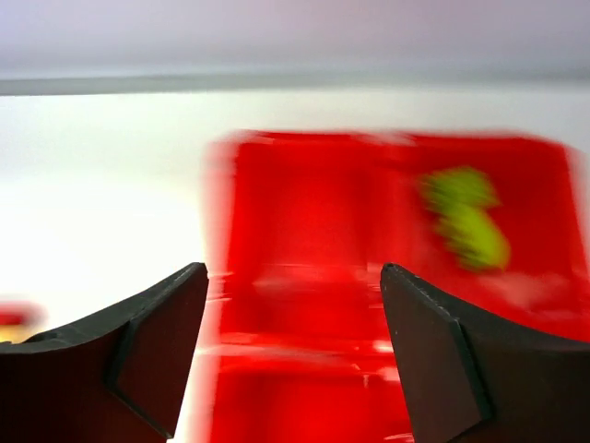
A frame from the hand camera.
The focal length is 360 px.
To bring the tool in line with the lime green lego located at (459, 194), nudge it right.
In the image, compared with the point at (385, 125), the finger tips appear lower.
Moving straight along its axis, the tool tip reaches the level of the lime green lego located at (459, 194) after 12.4 cm.
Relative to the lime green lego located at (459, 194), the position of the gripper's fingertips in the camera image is lower.
